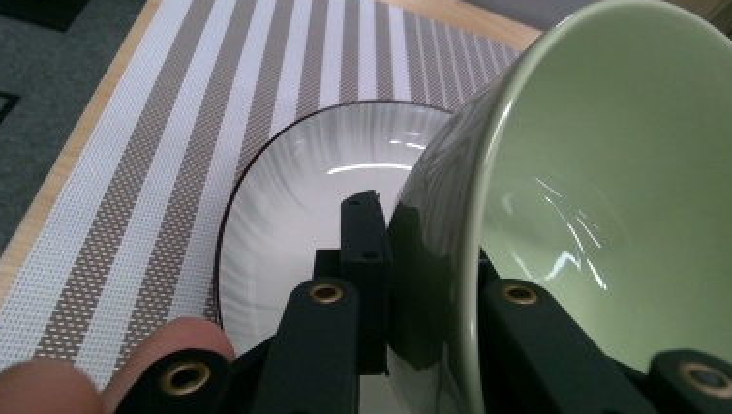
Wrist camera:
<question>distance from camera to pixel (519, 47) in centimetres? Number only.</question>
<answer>34.7</answer>
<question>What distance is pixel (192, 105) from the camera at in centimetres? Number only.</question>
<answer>19.5</answer>
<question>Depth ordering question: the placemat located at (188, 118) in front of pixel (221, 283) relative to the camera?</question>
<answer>No</answer>
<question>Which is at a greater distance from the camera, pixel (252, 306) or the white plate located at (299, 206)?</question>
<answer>white plate located at (299, 206)</answer>
